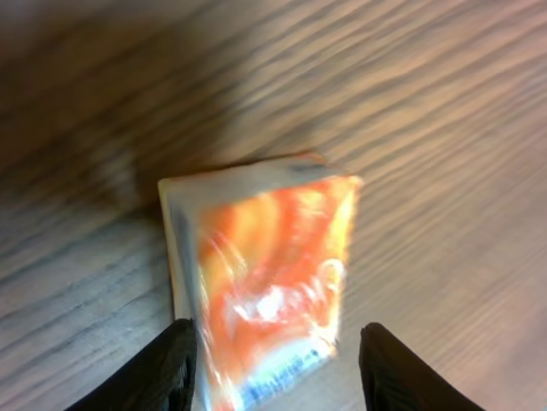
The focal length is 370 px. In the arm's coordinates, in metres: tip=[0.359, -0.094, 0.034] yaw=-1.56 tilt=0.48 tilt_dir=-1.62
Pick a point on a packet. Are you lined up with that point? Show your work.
Packet: at (258, 217)
Going straight down, the gripper lands at: (264, 315)
Offset right in the picture ~ 0.000 m
Offset up in the picture ~ 0.028 m
Picture right, in the arm's axes = (cos(yaw), sin(yaw)) = (cos(-1.56), sin(-1.56)) = (0.011, -1.000)
Picture up, in the arm's axes = (-sin(yaw), cos(yaw)) = (1.000, 0.011)
Move = offset right * picture right + offset up * picture up = 0.000 * (0.011, -1.000) + 0.028 * (1.000, 0.011) = (0.028, 0.000) m
New position = tip + move = (0.359, -0.094) + (0.028, 0.000) = (0.387, -0.094) m
Distance to move = sqrt(0.028**2 + 0.000**2) = 0.028 m
Lined up (within 0.02 m)? 0.028 >= 0.02, so no
